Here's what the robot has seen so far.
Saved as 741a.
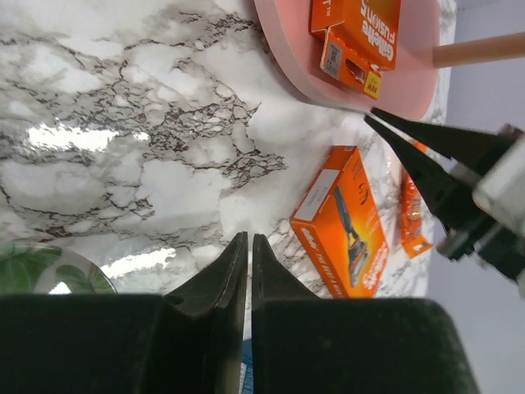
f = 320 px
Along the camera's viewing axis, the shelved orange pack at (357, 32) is 21 cm out.
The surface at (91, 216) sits 15 cm from the camera.
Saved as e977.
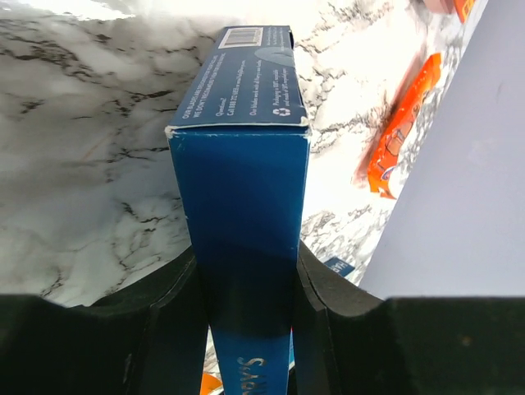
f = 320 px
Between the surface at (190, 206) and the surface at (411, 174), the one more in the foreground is the surface at (190, 206).
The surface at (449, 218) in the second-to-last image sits 18 cm from the camera.
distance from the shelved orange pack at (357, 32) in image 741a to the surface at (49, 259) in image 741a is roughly 22 cm
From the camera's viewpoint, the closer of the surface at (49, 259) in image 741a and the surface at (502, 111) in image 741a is the surface at (49, 259) in image 741a.
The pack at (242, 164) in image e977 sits 8 cm from the camera.
